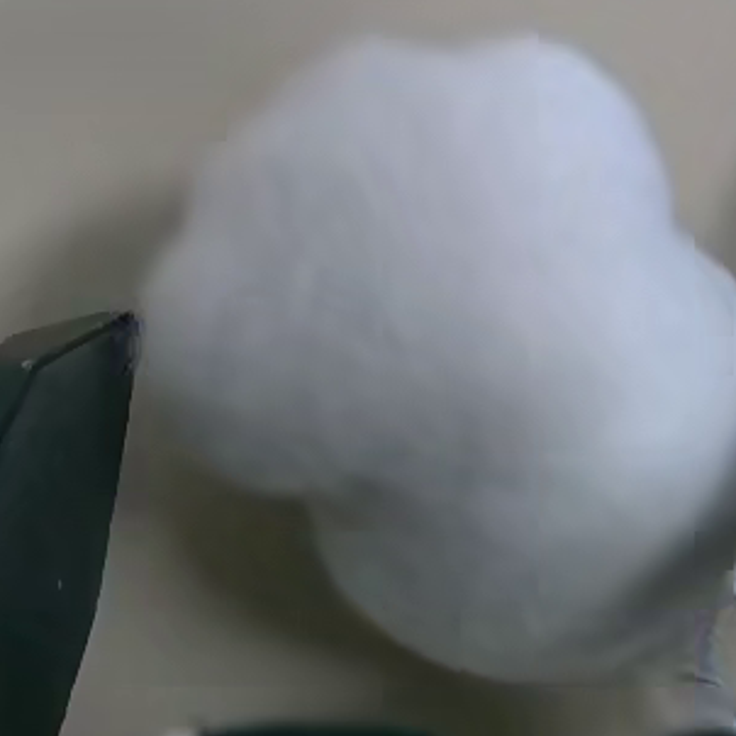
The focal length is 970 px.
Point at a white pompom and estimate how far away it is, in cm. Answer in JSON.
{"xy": [469, 369], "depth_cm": 7.9}
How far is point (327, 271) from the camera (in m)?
0.08
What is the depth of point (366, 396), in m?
0.08
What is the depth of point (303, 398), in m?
0.08
